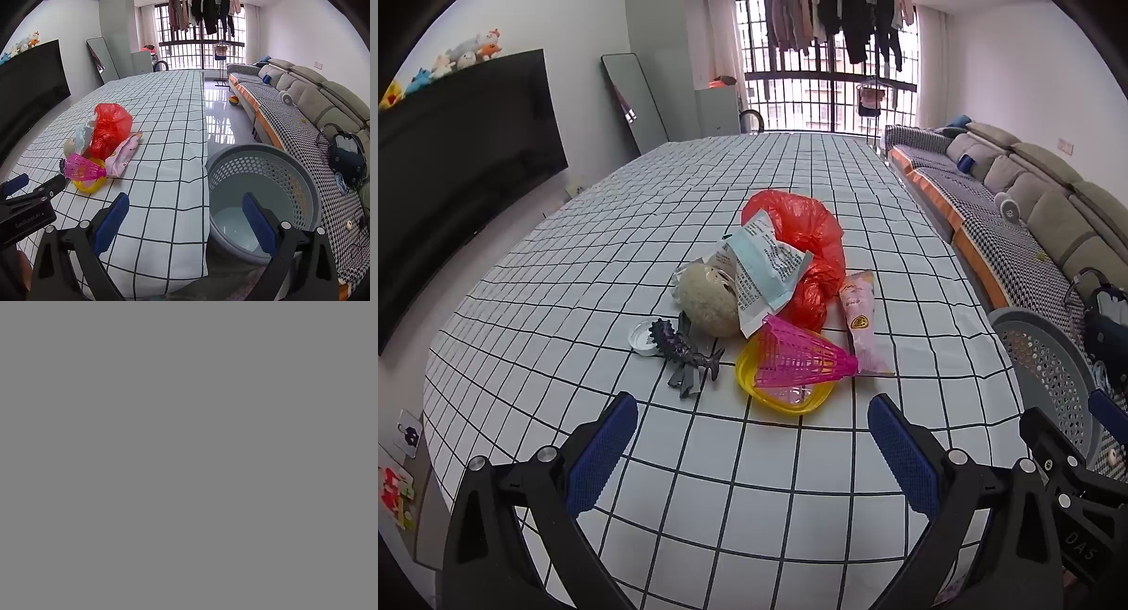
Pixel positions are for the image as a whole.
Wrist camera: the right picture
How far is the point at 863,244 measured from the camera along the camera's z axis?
0.34 meters

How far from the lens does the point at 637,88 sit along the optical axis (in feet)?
5.23

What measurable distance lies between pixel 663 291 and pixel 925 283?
29.6cm

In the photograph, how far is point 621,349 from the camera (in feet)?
0.82

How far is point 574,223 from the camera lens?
0.50m

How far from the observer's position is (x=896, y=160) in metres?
1.97

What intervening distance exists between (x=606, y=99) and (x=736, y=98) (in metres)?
1.01

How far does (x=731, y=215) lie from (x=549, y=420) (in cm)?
36.6

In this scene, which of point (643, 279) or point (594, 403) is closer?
point (594, 403)

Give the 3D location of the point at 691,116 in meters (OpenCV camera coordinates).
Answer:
(-0.504, -1.608, 1.901)

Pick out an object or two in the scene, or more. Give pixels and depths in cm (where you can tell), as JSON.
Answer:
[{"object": "red plastic bag", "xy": [803, 244]}, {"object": "dark toy", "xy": [683, 350], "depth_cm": 21.6}, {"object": "yellow lid", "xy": [781, 399], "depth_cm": 20.3}, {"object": "pink packet", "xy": [863, 323], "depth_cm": 20.5}, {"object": "table", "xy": [660, 235], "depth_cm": 39.9}, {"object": "pink mesh cone", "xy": [800, 357]}]

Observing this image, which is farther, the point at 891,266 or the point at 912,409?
the point at 891,266

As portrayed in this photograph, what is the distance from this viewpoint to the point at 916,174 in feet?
5.14

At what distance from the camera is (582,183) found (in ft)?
4.80

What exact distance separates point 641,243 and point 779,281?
0.27 metres

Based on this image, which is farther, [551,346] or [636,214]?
[636,214]

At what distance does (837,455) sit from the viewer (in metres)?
0.17

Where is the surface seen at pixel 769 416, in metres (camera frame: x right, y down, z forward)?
(0.011, 0.073, 0.196)
